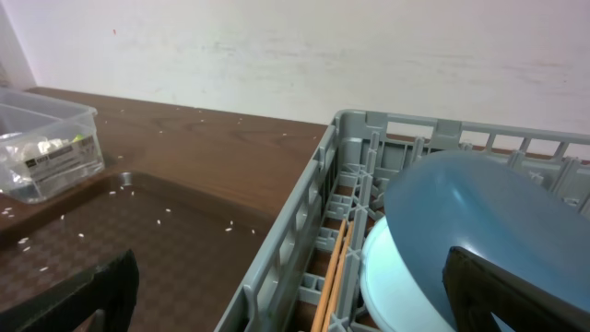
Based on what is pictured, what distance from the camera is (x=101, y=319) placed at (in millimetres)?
78

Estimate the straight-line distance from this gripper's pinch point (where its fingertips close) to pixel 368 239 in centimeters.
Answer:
14.9

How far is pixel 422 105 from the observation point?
553mm

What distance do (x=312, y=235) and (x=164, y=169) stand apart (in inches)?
11.51

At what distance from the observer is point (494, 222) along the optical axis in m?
0.19

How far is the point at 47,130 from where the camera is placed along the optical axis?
0.38 m

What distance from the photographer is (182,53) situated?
676 mm

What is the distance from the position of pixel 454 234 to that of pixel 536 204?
86 mm

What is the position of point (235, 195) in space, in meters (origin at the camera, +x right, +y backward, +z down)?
(-0.079, -0.420, 0.044)

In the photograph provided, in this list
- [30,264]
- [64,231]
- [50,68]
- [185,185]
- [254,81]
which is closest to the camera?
[30,264]

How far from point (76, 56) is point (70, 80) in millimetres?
89

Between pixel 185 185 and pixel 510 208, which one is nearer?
pixel 510 208

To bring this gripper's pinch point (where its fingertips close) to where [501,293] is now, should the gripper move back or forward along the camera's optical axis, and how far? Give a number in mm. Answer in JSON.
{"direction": "back", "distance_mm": 25}

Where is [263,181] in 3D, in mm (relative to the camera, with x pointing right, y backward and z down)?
(-44, -454, 25)

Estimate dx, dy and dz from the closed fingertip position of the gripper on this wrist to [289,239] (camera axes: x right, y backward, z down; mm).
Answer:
(-2, -153, 27)

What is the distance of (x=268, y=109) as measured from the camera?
667 millimetres

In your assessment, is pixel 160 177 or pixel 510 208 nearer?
pixel 510 208

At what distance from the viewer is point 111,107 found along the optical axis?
729 mm

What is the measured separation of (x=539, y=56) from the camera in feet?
1.51

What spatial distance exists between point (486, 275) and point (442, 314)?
0.12 m

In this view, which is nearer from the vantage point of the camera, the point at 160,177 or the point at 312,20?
the point at 160,177

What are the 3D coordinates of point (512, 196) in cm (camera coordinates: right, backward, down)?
(15.9, -21.4, 2.3)

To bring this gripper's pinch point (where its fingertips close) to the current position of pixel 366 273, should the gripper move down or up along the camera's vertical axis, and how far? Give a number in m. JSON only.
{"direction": "down", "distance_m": 0.042}

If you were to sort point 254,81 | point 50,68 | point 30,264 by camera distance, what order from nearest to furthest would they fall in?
point 30,264 < point 254,81 < point 50,68

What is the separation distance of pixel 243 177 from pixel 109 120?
0.40 metres

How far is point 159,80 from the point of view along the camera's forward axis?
0.73 metres

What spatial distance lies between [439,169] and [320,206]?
0.14 meters
